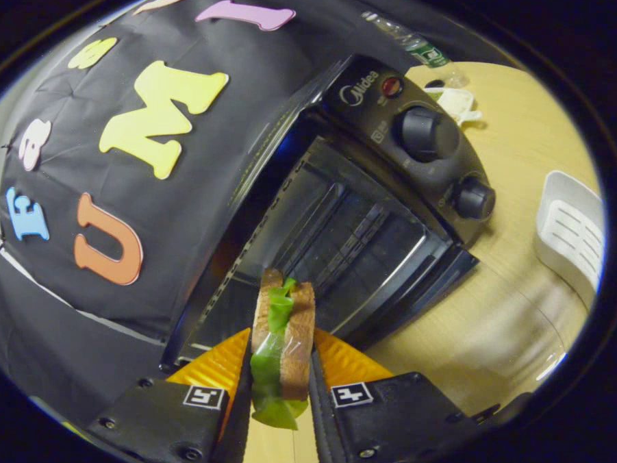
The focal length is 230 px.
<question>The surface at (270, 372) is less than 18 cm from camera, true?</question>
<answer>Yes</answer>
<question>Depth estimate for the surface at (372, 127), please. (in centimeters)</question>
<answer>Around 9.0 cm.</answer>
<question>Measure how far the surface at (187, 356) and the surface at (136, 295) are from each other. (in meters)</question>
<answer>About 0.655 m apart.</answer>
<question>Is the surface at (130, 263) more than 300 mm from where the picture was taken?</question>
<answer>Yes</answer>
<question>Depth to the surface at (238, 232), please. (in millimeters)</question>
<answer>100 mm or so.</answer>
